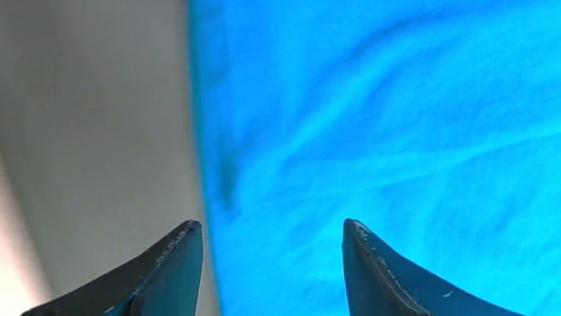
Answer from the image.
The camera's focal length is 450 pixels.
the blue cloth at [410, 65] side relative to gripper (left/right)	Right
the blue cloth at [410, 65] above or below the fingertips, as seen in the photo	Above
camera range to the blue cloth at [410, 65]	8.8 inches
